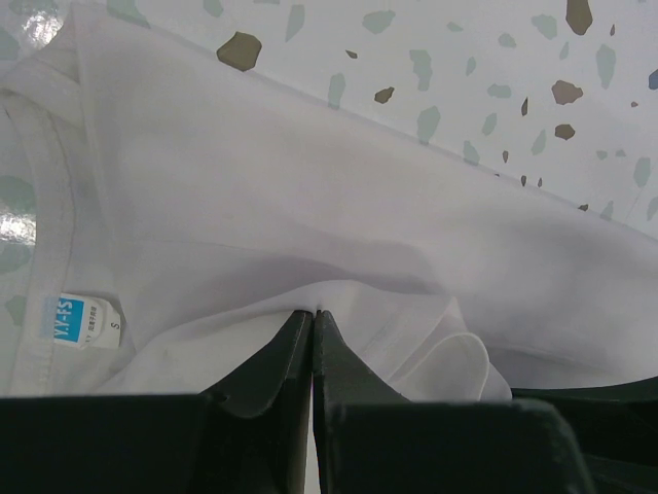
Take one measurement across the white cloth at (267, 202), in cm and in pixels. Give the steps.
Actual span ~ 27.0 cm
Endpoints: (37, 200), (568, 206)
Span in pixels = sqrt((568 - 37)**2 + (206 - 200)**2) = 531 px
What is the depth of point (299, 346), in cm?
10.3
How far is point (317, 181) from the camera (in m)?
0.189
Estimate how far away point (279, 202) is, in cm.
18.5
